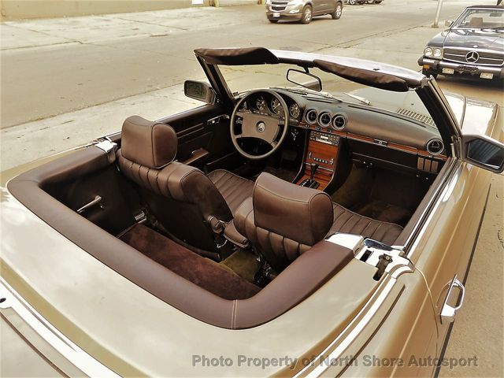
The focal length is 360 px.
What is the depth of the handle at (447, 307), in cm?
113.2
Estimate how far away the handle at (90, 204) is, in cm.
166.5
